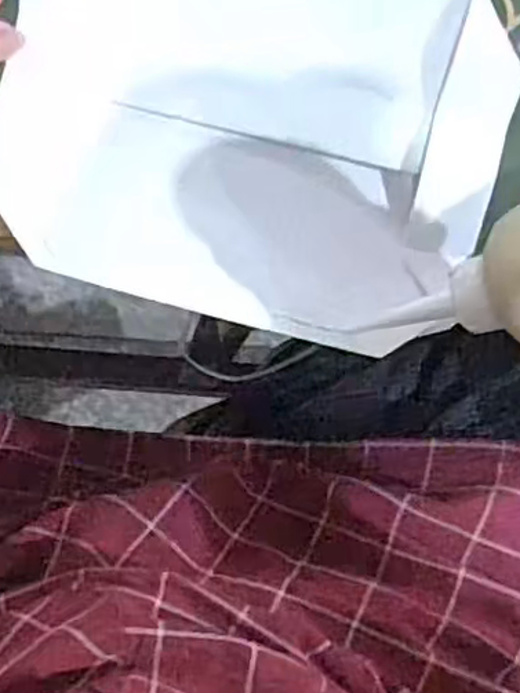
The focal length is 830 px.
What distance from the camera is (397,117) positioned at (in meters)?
0.383

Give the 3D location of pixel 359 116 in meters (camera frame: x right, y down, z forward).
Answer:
(0.044, -0.103, 0.385)

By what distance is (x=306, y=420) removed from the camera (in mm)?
630

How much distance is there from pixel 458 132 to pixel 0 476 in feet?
1.040

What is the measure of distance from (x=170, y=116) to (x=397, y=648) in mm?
265

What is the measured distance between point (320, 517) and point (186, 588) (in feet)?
0.340

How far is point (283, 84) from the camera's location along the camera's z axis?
0.384 m

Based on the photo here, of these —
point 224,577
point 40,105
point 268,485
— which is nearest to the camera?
point 40,105

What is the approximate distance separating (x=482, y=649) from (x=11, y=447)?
298 mm

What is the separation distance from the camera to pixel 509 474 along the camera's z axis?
1.385ft

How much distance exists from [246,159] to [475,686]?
0.877ft

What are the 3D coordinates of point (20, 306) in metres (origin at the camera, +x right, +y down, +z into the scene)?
(-0.304, -0.050, 1.045)

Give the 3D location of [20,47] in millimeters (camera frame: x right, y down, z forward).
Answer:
(-104, -129, 369)

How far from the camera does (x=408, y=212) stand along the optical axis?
38.7 cm

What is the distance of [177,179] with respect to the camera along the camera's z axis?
375mm

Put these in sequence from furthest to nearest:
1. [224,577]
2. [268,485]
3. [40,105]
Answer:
[268,485] > [224,577] > [40,105]

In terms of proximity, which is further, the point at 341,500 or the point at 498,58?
the point at 341,500

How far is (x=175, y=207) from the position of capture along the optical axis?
37.3 cm

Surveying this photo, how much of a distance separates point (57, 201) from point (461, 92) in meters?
0.179

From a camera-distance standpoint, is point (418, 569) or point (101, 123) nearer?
point (101, 123)

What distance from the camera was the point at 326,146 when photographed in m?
0.388

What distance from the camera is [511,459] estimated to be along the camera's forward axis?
430 mm
